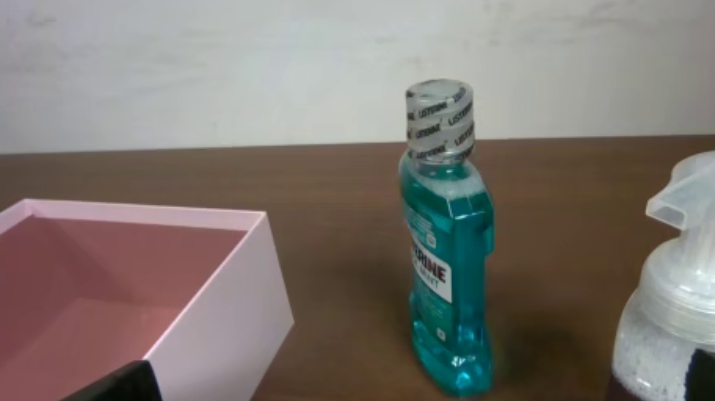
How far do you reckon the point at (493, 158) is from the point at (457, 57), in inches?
~4.8 in

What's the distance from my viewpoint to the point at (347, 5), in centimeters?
~56.7 cm

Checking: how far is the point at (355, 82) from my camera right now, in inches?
~24.1 in

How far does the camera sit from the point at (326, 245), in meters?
~0.452 m

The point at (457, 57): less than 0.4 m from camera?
no

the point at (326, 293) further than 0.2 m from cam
yes

